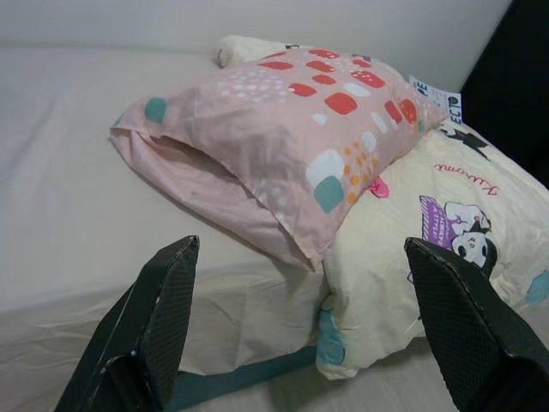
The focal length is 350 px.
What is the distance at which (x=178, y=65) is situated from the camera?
895 mm

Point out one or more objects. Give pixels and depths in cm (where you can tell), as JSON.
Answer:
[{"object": "duvet", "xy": [412, 232]}, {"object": "pink pillow", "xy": [283, 128], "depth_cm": 49.4}]

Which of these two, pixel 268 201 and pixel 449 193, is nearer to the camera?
pixel 268 201

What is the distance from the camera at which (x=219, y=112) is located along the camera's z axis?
20.45 inches

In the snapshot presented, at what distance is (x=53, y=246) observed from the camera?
428mm

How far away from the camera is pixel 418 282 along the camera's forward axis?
10.6 centimetres

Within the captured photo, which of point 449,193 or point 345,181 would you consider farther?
point 449,193

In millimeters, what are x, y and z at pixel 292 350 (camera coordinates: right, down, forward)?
(11, 265, 596)

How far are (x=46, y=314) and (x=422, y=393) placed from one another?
83.9 cm

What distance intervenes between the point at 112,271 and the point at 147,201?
0.122 m

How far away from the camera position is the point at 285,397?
0.780m

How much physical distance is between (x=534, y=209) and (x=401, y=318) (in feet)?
1.434

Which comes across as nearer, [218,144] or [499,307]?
[499,307]

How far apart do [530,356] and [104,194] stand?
0.541 meters

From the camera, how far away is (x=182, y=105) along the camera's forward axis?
545 mm

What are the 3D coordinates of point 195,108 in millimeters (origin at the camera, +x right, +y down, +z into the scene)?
(-145, -147, 535)

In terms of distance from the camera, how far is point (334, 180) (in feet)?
1.566

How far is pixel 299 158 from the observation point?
476 millimetres
